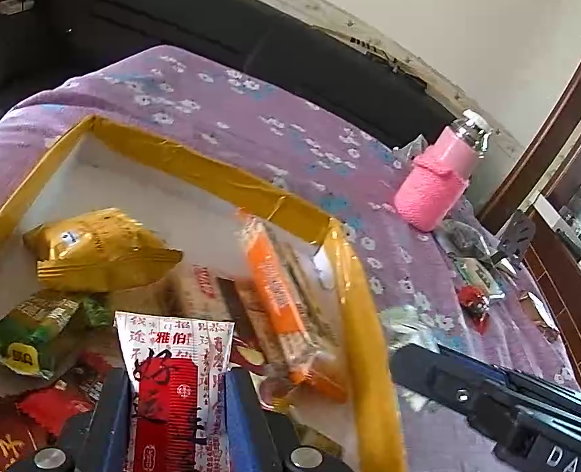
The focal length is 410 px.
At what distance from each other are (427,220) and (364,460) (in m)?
0.424

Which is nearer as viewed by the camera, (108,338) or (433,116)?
(108,338)

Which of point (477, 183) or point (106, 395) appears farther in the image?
point (477, 183)

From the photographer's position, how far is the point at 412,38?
1.634 metres

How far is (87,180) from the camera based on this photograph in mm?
267

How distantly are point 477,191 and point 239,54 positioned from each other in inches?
50.18

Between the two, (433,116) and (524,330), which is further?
(433,116)

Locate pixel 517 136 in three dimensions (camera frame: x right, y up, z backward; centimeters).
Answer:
(120.1, 51.6, -186.6)

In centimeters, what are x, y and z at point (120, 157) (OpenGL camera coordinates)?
(-12.6, 6.2, -29.1)

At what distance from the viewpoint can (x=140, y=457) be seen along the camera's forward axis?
0.311 feet

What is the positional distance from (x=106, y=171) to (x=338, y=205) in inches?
9.92

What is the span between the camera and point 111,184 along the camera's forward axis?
279 mm

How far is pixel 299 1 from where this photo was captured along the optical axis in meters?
1.531

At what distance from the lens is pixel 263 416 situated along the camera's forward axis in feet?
0.307

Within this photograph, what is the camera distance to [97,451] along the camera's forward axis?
0.231ft

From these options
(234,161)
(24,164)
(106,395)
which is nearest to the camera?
(106,395)

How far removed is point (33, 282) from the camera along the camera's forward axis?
181 mm

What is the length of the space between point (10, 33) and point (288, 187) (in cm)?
119.2

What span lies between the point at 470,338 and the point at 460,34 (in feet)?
5.482

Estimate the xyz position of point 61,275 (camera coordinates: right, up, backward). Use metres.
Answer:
(-0.096, -0.016, -0.155)

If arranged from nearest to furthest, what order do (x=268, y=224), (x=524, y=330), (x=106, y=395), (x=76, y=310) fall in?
1. (x=106, y=395)
2. (x=76, y=310)
3. (x=268, y=224)
4. (x=524, y=330)

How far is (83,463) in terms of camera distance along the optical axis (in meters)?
0.066

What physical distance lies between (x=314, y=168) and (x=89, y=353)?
0.418 meters
